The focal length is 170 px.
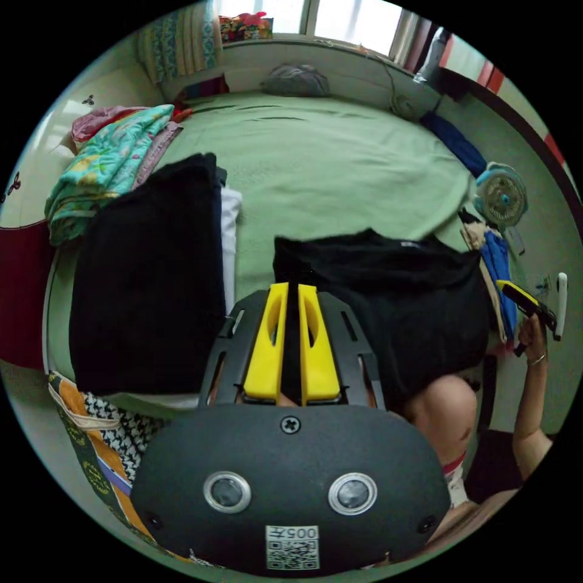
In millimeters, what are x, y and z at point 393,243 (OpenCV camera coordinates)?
(206, -106, 305)

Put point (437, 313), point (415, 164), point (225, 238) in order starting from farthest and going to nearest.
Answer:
point (415, 164) > point (437, 313) > point (225, 238)

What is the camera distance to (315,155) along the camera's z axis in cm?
37.4

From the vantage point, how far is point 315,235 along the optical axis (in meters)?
0.303

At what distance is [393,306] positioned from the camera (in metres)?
0.282

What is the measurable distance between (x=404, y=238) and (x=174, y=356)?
459mm

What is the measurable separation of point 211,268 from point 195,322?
0.245ft

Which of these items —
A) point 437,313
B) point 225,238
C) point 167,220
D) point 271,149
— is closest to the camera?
point 167,220

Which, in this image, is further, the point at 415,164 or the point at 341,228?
the point at 415,164

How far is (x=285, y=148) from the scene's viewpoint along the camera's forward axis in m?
0.376

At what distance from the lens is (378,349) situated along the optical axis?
266 mm

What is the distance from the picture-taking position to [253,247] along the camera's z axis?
0.282m

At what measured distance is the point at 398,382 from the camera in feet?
0.856

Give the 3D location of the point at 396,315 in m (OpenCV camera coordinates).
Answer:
(0.189, 0.038, 0.279)

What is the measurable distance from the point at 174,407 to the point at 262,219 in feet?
1.188

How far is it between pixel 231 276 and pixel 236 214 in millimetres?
111

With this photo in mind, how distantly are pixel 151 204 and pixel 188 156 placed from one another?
0.325ft

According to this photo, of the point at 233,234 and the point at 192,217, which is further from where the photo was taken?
the point at 233,234

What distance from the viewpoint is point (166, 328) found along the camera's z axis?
182 millimetres

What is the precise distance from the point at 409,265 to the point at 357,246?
125 millimetres

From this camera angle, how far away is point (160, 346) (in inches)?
6.92

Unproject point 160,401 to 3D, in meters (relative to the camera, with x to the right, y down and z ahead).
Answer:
(-0.220, 0.176, 0.193)

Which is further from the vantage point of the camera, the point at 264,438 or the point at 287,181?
the point at 287,181
